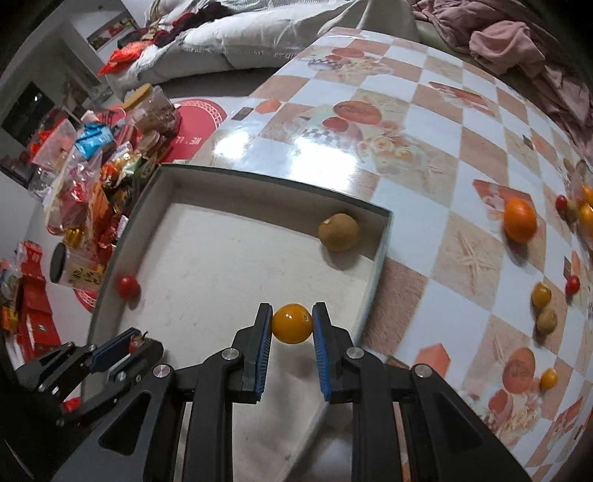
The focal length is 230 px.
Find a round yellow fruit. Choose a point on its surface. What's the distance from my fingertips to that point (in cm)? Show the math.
Where the fingertips would meet: at (292, 316), depth ≈ 12.9 cm
Round yellow fruit: at (292, 323), depth ≈ 10.4 cm
Ahead = object depth − fingertip depth = 10.4 − 12.9 = -2.5 cm
Right of the fingertips ≈ -0.1 cm
Down from the fingertips ≈ -0.3 cm
Total distance = √(ahead² + right² + down²) = √((-2.5)² + (-0.1)² + (-0.3)²) = 2.5 cm
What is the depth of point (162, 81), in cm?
130.4
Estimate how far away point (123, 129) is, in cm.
54.7
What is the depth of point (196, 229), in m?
0.19
